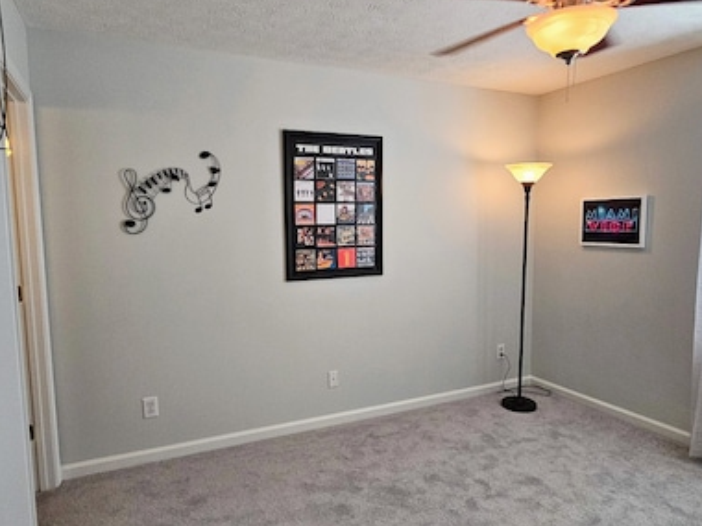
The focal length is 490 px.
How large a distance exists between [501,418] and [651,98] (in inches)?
91.7

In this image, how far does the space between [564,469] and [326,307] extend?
1.70 m

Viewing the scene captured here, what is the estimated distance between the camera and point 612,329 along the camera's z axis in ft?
11.5

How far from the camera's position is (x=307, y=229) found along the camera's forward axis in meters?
3.17

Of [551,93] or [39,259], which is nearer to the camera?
[39,259]

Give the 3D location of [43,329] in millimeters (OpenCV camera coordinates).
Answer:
(-1606, 347, 2478)

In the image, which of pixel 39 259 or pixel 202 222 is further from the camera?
pixel 202 222

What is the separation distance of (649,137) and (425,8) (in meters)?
1.86

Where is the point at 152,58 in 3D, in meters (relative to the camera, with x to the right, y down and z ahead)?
(-1.11, -1.14, 2.69)

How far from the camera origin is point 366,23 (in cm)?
247

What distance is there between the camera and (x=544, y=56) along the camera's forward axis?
3.02 metres

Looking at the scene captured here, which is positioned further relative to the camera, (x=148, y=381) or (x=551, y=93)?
(x=551, y=93)

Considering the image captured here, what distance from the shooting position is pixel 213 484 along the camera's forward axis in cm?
259

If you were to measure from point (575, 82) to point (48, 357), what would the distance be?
12.7 feet

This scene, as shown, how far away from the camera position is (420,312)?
3664 millimetres

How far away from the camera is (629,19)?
2.49 meters

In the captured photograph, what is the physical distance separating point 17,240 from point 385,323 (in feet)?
7.52

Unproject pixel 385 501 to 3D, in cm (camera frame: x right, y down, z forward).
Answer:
(16, 119, 244)

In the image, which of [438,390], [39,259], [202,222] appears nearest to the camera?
[39,259]

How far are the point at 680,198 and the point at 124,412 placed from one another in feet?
11.7

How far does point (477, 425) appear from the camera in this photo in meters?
3.35

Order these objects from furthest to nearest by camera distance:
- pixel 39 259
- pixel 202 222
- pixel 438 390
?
pixel 438 390
pixel 202 222
pixel 39 259

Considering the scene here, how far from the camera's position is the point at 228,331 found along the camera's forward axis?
9.84 feet
